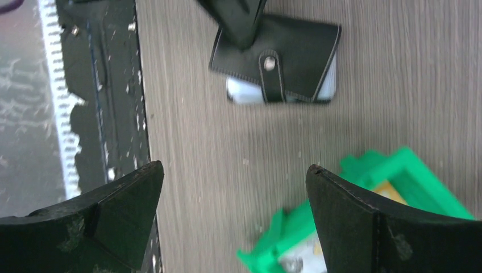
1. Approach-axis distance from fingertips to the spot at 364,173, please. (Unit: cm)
1.4
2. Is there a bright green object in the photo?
Yes
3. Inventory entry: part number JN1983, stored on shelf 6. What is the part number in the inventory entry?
JN1983
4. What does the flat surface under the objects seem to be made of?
Wood or wood-look material
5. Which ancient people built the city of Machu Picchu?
The Inca built Machu Picchu.
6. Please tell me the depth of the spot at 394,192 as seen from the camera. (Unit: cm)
22.2
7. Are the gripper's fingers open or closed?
Open
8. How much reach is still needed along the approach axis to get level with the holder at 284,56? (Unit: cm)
11.3
